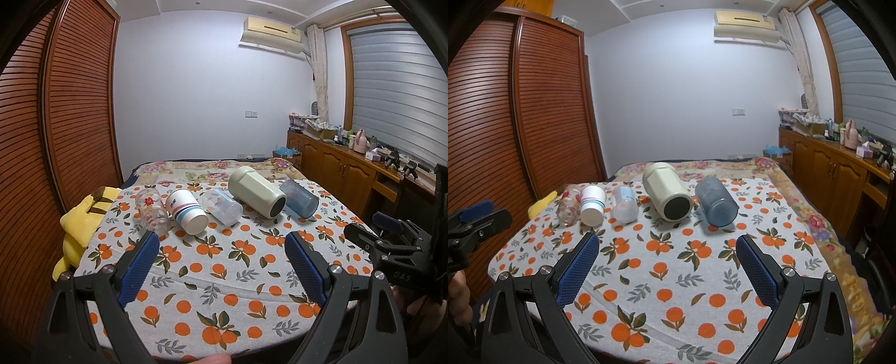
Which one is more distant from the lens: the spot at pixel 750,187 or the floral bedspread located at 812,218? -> The floral bedspread located at 812,218
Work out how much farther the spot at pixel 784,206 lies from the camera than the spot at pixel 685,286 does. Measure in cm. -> 12.9 cm
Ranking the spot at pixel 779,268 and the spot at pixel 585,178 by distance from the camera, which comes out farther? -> The spot at pixel 585,178
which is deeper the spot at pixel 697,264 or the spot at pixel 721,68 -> The spot at pixel 721,68
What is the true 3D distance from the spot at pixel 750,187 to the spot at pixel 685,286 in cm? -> 34.5 cm
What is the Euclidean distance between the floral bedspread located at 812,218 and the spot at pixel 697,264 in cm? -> 76.6 cm
